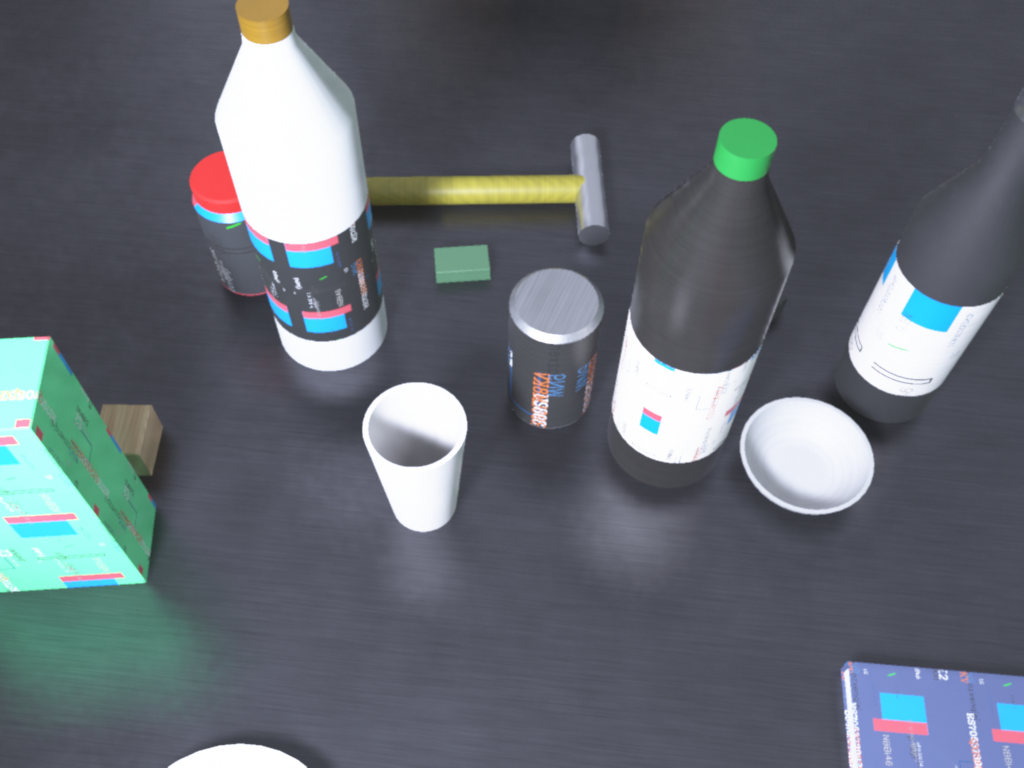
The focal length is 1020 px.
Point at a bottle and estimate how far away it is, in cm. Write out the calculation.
Pixel: (700, 310)
Opposite edges: (636, 277), (767, 327)
Apparent span = sqrt((767 - 636)**2 + (327 - 277)**2) = 140 px
Real span ~ 8.4 cm
Depth = focal length * real span / apparent span = 1020 * 8.4 / 140 = 61.2 cm
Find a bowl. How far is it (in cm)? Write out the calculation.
Pixel: (806, 456)
Opposite edges: (741, 439), (872, 472)
Apparent span = sqrt((872 - 741)**2 + (472 - 439)**2) = 135 px
Real span ~ 9.6 cm
Depth = focal length * real span / apparent span = 1020 * 9.6 / 135 = 72.5 cm
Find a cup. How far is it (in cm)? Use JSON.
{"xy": [416, 441], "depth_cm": 73.0}
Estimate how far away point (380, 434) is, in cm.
69.4
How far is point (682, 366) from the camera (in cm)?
63.3
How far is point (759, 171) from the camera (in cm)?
53.1
